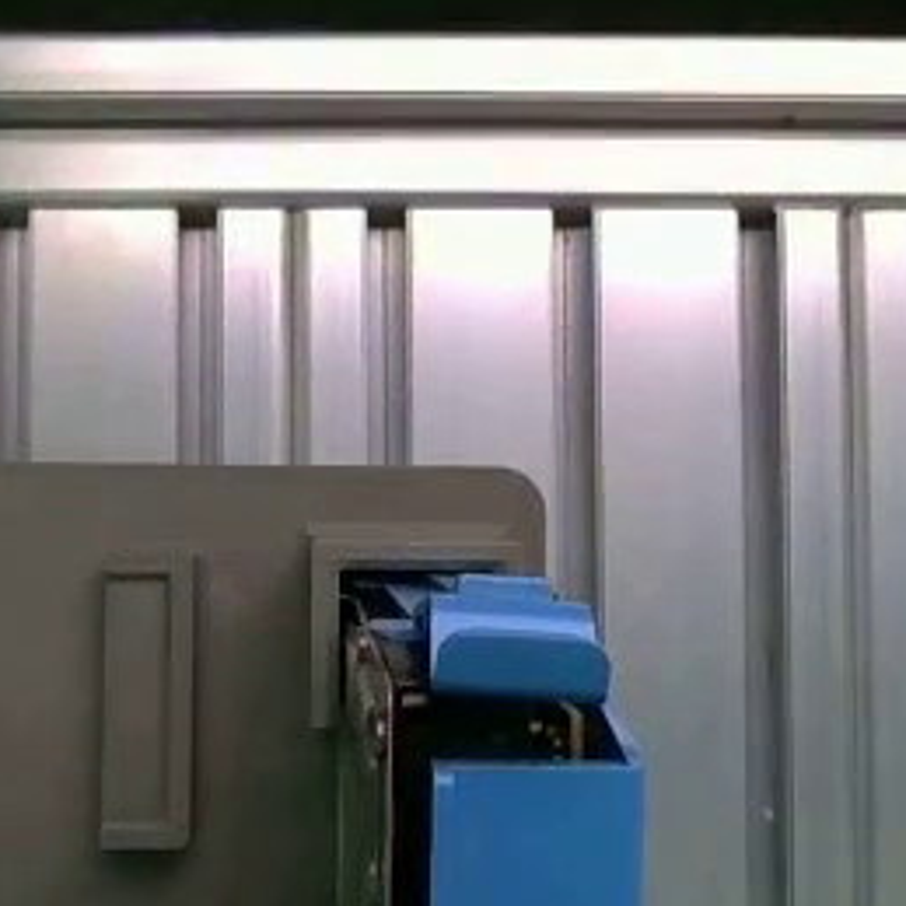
Looking at the blue rail block near (501, 638), how wide is it?
About 1.6 cm across.
please estimate depth for the blue rail block near (501, 638)
Approximately 13.0 cm.
